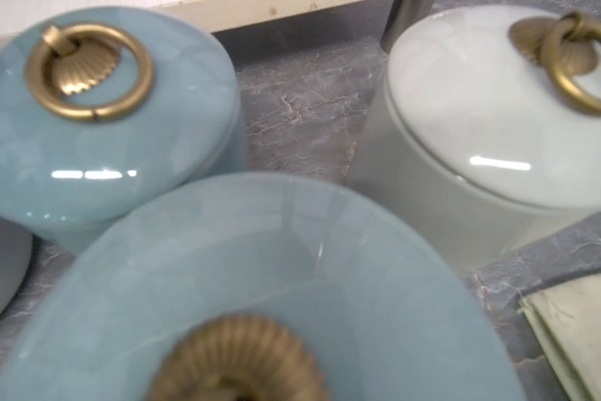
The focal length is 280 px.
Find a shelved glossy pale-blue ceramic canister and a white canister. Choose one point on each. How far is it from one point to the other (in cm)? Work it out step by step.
Shelved glossy pale-blue ceramic canister: at (99, 113), depth ≈ 6.1 cm
White canister: at (500, 147), depth ≈ 6.8 cm
Difference in the image plane ≈ 9.2 cm
Depth difference = 6.8 - 6.1 = 0.7 cm
Straight-line distance = √(difference in the image plane² + depth difference²) = √(9.2² + 0.7²) = 9.2 cm
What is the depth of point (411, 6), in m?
0.178
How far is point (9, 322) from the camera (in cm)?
12.2
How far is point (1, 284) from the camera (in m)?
0.117
